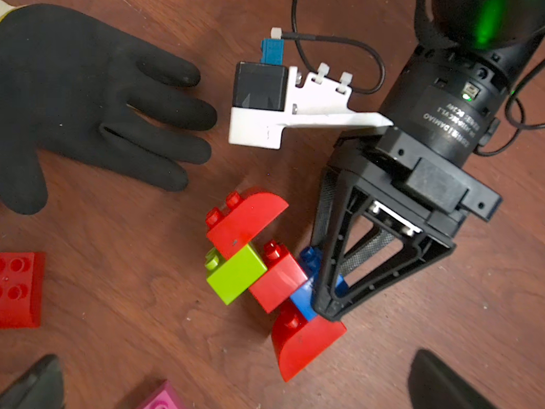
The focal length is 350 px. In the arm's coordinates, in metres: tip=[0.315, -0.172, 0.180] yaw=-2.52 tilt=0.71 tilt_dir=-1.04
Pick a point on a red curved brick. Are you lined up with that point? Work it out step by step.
Red curved brick: at (245, 218)
Where the gripper would land if it went straight down: (225, 301)
Gap right in the picture ≈ 0.011 m
Gap up in the picture ≈ 0.045 m
Picture right, in the arm's axes = (cos(yaw), sin(yaw)) = (cos(-2.52), sin(-2.52)) = (-0.813, -0.582)
Picture up, in the arm's axes = (-sin(yaw), cos(yaw)) = (0.582, -0.813)
Move = gap right × picture right + gap up × picture up = 0.011 × (-0.813, -0.582) + 0.045 × (0.582, -0.813) = (0.017, -0.043) m
New position = tip + move = (0.315, -0.172) + (0.017, -0.043) = (0.332, -0.215) m
Length of the move = √(0.017² + (-0.043)²) = 0.046 m
Lined up (within 0.02 m)? 0.046 ≥ 0.02, so no
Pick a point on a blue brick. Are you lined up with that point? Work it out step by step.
Blue brick: at (304, 294)
Where the gripper would land if it went straight down: (225, 301)
Gap right in the picture ≈ 0.048 m
Gap up in the picture ≈ 0.002 m
Picture right, in the arm's axes = (cos(yaw), sin(yaw)) = (cos(-2.52), sin(-2.52)) = (-0.813, -0.582)
Picture up, in the arm's axes = (-sin(yaw), cos(yaw)) = (0.582, -0.813)
Move = gap right × picture right + gap up × picture up = 0.048 × (-0.813, -0.582) + 0.002 × (0.582, -0.813) = (-0.038, -0.030) m
New position = tip + move = (0.315, -0.172) + (-0.038, -0.030) = (0.277, -0.202) m
Length of the move = √((-0.038)² + (-0.030)²) = 0.048 m
Lined up (within 0.02 m)? 0.048 ≥ 0.02, so no
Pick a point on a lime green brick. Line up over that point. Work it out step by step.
Lime green brick: at (235, 281)
Where the gripper would land if it went straight down: (225, 301)
Gap right in the picture ≈ 0.006 m
Gap up in the picture ≈ 0.010 m
Picture right, in the arm's axes = (cos(yaw), sin(yaw)) = (cos(-2.52), sin(-2.52)) = (-0.813, -0.582)
Picture up, in the arm's axes = (-sin(yaw), cos(yaw)) = (0.582, -0.813)
Move = gap right × picture right + gap up × picture up = 0.006 × (-0.813, -0.582) + 0.010 × (0.582, -0.813) = (0.001, -0.012) m
New position = tip + move = (0.315, -0.172) + (0.001, -0.012) = (0.316, -0.184) m
Length of the move = √(0.001² + (-0.012)²) = 0.012 m
Lined up before moving (within 0.02 m)? 0.012 < 0.02, so yes
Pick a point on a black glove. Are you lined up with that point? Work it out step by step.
Black glove: at (71, 95)
Where the gripper would land if it went straight down: (225, 301)
Gap right in the picture ≈ -0.112 m
Gap up in the picture ≈ 0.131 m
Picture right, in the arm's axes = (cos(yaw), sin(yaw)) = (cos(-2.52), sin(-2.52)) = (-0.813, -0.582)
Picture up, in the arm's axes = (-sin(yaw), cos(yaw)) = (0.582, -0.813)
Move = gap right × picture right + gap up × picture up = -0.112 × (-0.813, -0.582) + 0.131 × (0.582, -0.813) = (0.167, -0.041) m
New position = tip + move = (0.315, -0.172) + (0.167, -0.041) = (0.482, -0.213) m
Length of the move = √(0.167² + (-0.041)²) = 0.172 m
Lined up (within 0.02 m)? 0.172 ≥ 0.02, so no
